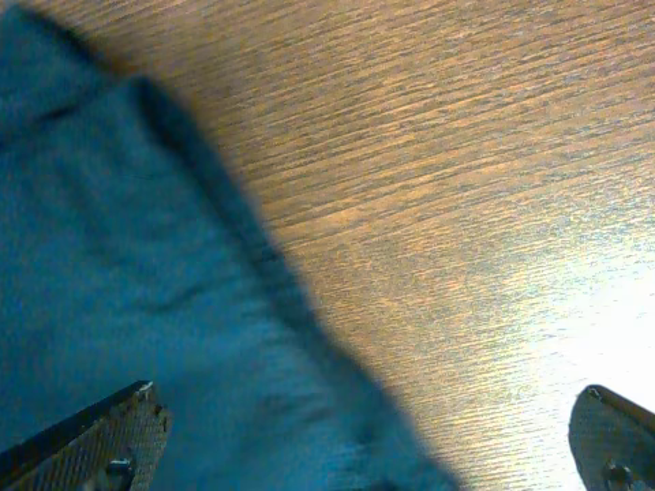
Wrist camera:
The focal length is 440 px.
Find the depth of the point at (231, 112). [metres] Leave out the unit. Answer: 0.18
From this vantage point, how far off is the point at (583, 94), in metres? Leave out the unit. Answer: 0.15
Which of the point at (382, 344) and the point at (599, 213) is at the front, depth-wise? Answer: point at (599, 213)
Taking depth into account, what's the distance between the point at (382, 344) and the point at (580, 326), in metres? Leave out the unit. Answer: 0.08
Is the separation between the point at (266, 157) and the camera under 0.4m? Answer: Yes
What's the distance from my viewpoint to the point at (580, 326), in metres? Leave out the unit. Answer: 0.17
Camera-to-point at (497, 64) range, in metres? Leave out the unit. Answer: 0.15
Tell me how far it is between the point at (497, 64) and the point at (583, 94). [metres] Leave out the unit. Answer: 0.03
